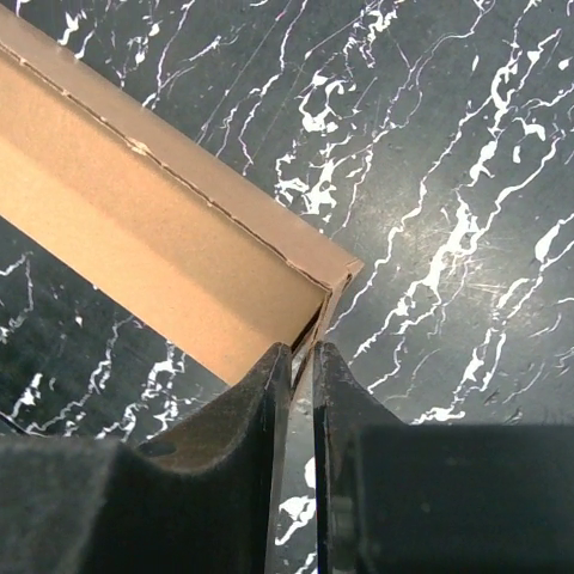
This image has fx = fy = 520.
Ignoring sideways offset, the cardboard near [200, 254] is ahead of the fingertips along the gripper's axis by 0.052 m.
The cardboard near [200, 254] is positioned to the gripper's left.
